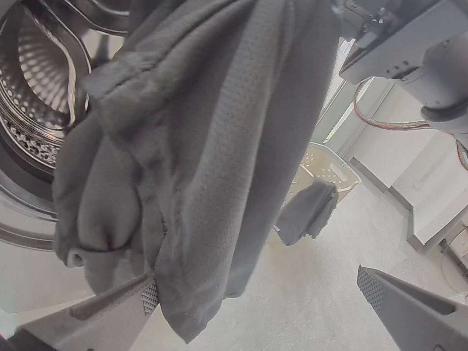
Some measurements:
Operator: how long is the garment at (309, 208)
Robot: 24.8 cm
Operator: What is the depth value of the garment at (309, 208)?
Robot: 60.0 cm
